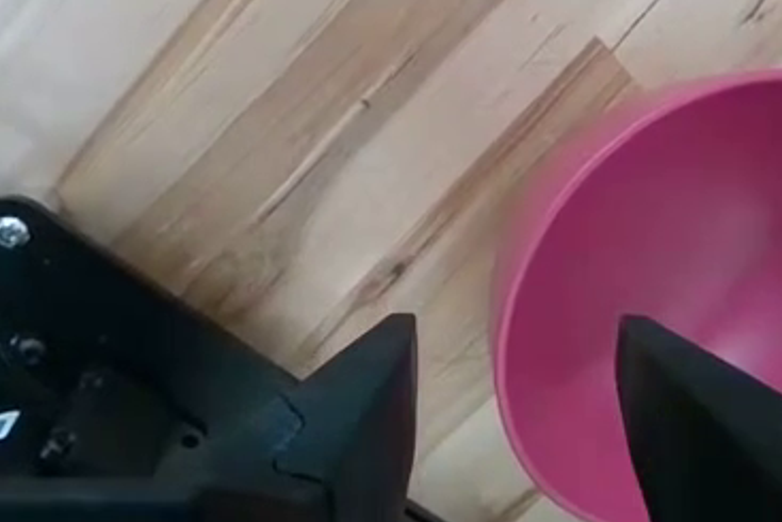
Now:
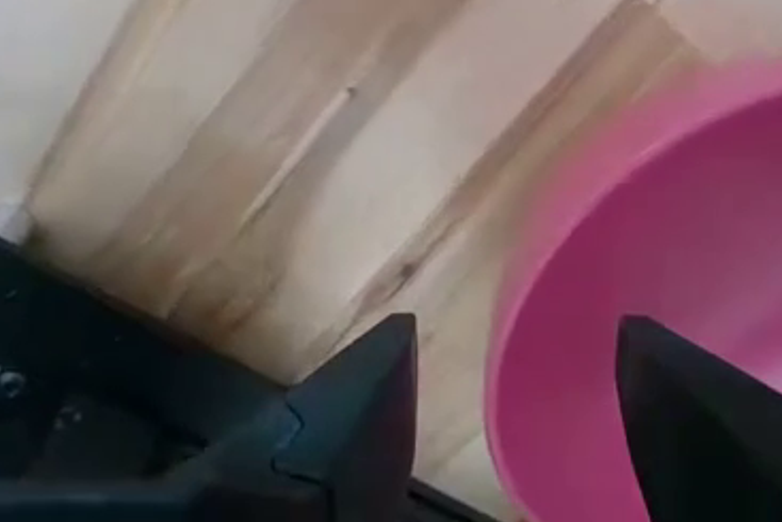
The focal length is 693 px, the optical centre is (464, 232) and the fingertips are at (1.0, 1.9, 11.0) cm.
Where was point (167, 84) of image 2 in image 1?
[207, 84]
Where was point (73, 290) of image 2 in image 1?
[105, 261]
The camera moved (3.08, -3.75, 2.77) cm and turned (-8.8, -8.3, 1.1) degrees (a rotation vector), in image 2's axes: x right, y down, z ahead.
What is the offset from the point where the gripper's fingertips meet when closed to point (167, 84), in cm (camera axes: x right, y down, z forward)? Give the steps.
Match in image 1: (207, 84)
Lens distortion: small
Corrected for the turn = (207, 84) rotated by (8.8, 8.3, -1.1) degrees = (304, -19)
Shift in x = 304 − 167 = 137 px
Pixels from centre = 304 − 464 = -160 px
Depth = (focal length × move right − pixels from centre × move ahead) ÷ shift = (693 × 3.08 − (-160) × 2.77) ÷ 137 = (2134.44 − (-443.2)) ÷ 137 = 2577.64 ÷ 137 = 18.8 cm
Right of the camera = (x − centre x) × depth ÷ focal length = (167 − 464) × 18.8 ÷ 693 = -8.1 cm
Down from the camera = (y − centre y) × depth ÷ focal length = (84 − 232) × 18.8 ÷ 693 = -4.0 cm
Offset = (right, down, depth) − fingertips = (-8.1, -4.0, 18.8) − (1.0, 1.9, 11.0) = (-9.1, -5.9, 7.8) cm
Between the fingers? no
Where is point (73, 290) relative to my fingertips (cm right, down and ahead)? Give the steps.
Match in image 1: (105, 261)
Lens distortion: small
Corrected for the turn = (105, 261) rotated by (8.8, 8.3, -1.1) degrees = (223, 161)
Shift in x = 223 − 73 = 150 px
Pixels from centre = 223 − 464 = -241 px
Depth = (focal length × move right − pixels from centre × move ahead) ÷ shift = (693 × 3.08 − (-241) × 2.77) ÷ 150 = (2134.44 − (-667.57)) ÷ 150 = 2802.01 ÷ 150 = 18.7 cm
Right of the camera ≈ -10.7 cm
Down from the camera ≈ 1.6 cm
Offset = (right, down, depth) − fingertips = (-10.7, 1.6, 18.7) − (1.0, 1.9, 11.0) = (-11.7, -0.3, 7.7) cm
Between the fingers? no
